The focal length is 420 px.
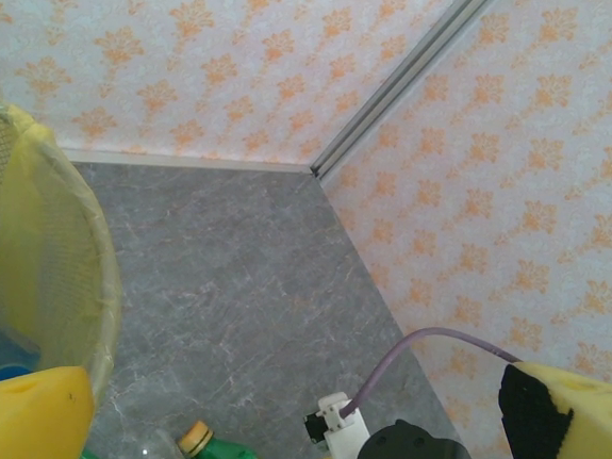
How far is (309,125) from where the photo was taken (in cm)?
81.2

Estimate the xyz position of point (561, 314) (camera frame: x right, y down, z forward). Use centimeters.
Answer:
(38.4, 12.8, 64.2)

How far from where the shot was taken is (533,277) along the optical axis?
666mm

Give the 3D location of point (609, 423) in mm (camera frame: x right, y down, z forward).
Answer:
(47, 30, 66)

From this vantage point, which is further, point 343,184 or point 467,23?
point 343,184

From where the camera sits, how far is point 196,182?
66.9 centimetres

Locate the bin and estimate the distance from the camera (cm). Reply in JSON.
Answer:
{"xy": [59, 251], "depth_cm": 22.2}

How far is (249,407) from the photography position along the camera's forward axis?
1.646 feet

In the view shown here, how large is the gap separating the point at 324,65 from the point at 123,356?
52.6cm

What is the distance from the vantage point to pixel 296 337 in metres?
0.61

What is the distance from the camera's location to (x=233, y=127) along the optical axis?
28.08 inches

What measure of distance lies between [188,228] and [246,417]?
272mm

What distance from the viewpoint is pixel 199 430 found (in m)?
0.42

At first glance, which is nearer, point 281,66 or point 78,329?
point 78,329

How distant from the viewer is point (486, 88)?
697 millimetres

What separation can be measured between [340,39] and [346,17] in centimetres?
3.8

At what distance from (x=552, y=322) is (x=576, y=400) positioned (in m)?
0.68

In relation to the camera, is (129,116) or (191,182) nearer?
(129,116)
